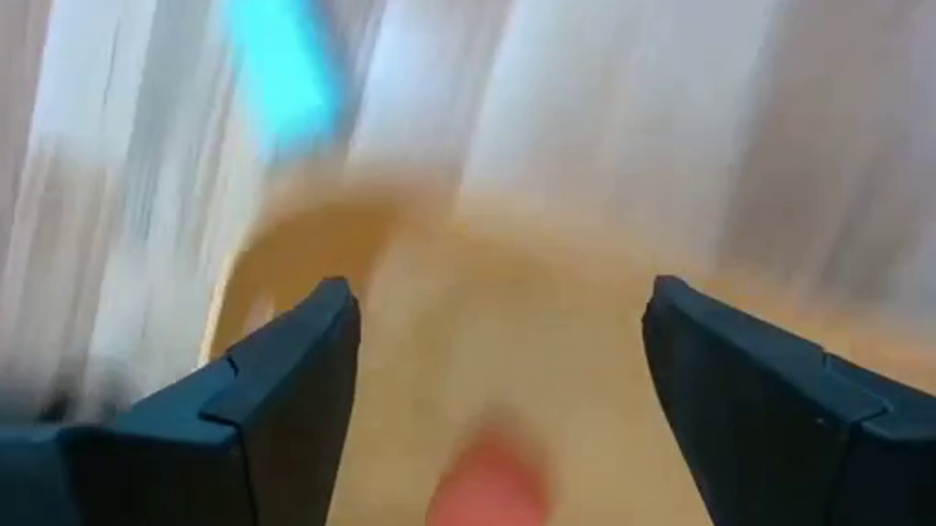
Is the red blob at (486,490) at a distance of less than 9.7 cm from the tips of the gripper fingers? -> no
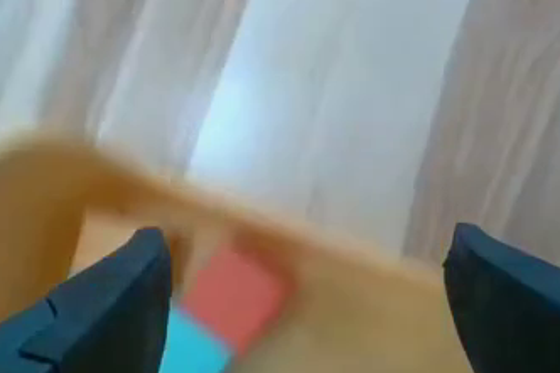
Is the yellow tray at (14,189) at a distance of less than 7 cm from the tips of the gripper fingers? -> no
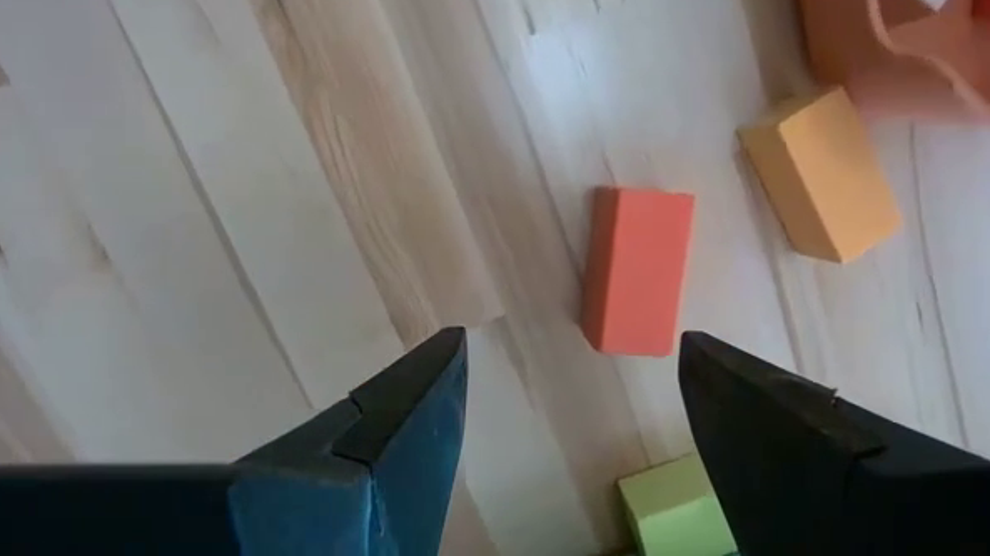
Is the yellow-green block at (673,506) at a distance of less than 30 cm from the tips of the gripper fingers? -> yes
